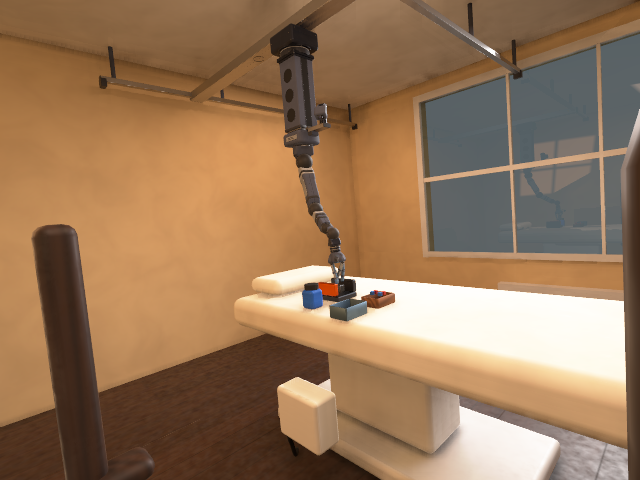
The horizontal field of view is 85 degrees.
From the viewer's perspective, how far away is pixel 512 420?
6.549 ft

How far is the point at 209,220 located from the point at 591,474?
3.23 metres

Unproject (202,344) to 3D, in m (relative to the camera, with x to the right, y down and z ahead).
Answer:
(-1.144, 1.017, 3.391)

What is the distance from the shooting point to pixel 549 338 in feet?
3.87

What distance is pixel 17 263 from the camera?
8.074 ft

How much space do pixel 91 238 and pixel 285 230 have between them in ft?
6.38

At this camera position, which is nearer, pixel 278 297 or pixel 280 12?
pixel 278 297

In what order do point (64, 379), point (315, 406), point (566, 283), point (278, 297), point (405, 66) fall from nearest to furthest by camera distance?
point (64, 379) < point (315, 406) < point (278, 297) < point (566, 283) < point (405, 66)

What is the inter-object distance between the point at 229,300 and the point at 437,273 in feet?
7.93

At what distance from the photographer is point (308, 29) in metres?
2.14

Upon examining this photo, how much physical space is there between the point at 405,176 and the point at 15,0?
3.72 m

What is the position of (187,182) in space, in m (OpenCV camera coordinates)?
(-1.256, -0.545, 3.303)

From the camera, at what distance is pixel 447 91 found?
12.538 feet

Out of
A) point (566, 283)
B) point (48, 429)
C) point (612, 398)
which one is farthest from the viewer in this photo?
point (566, 283)

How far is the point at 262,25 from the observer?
2.59 metres

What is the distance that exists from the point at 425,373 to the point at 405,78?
3532mm

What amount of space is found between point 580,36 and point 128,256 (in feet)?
14.02

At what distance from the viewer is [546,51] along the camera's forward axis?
10.290ft

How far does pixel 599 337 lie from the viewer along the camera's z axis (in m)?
1.15

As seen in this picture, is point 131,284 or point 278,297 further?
point 131,284

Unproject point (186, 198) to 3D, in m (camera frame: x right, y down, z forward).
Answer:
(-1.262, -0.392, 3.295)

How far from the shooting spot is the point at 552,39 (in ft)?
10.21

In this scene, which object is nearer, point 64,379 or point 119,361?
point 64,379
